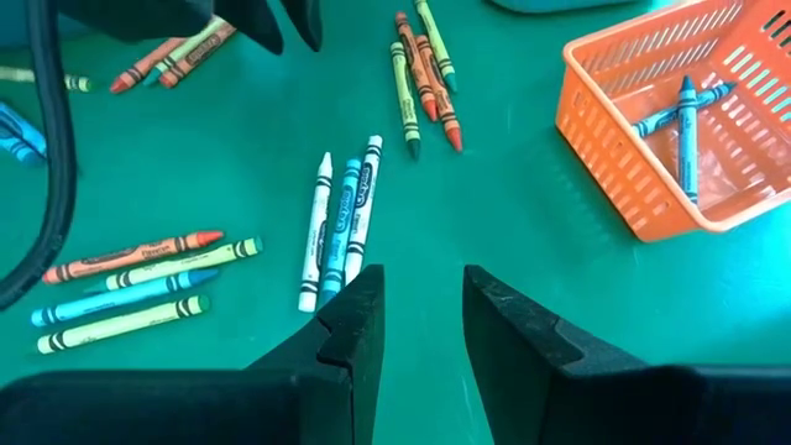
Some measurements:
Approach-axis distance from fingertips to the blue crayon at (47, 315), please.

Approximately 7.2cm

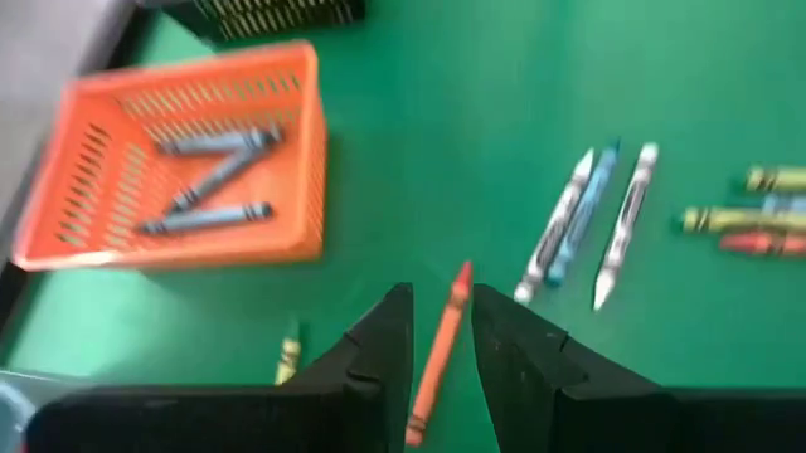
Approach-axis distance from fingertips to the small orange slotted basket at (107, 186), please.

Approximately 14.2cm

